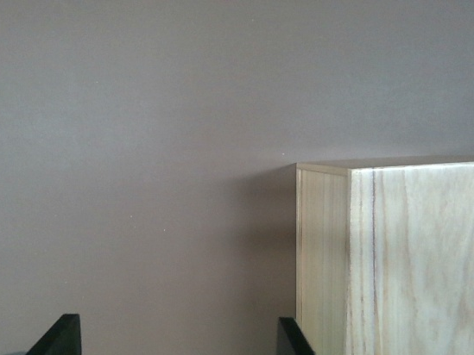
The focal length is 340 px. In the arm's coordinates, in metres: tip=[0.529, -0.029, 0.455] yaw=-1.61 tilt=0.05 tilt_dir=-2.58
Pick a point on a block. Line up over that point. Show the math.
Block: pixel (384, 297)
Where the gripper would land: (187, 211)
Error right in the image ≈ 0.258 m
Error up in the image ≈ -0.091 m
Image right, in the arm's axes = (cos(yaw), sin(yaw)) = (cos(-1.61), sin(-1.61)) = (-0.039, -0.999)
Image up, in the arm's axes = (-sin(yaw), cos(yaw)) = (0.999, -0.039)
Move = error right × image right + error up × image up = 0.258 × (-0.039, -0.999) + (-0.091) × (0.999, -0.039) = (-0.101, -0.254) m
New position = tip + move = (0.529, -0.029) + (-0.101, -0.254) = (0.428, -0.283) m
Distance to move = √((-0.101)² + (-0.254)²) = 0.273 m
Lined up already (within 0.02 m)? 0.273 ≥ 0.02, so no
